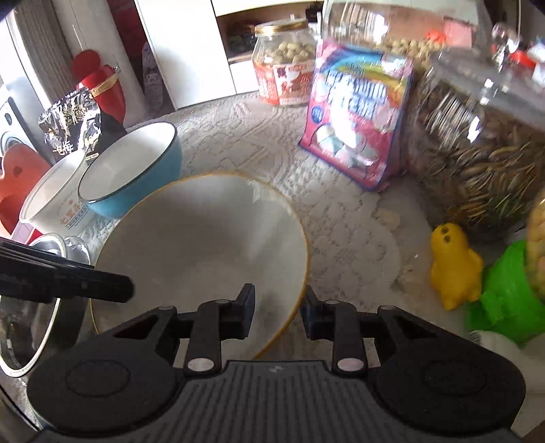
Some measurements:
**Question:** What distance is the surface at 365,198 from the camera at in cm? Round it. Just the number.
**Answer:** 24

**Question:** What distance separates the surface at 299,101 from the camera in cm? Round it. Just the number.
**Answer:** 38

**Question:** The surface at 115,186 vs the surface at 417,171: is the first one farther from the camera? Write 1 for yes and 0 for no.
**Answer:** 1

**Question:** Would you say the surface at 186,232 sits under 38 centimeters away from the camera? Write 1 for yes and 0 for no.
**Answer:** 1

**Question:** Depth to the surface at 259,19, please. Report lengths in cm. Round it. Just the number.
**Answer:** 125

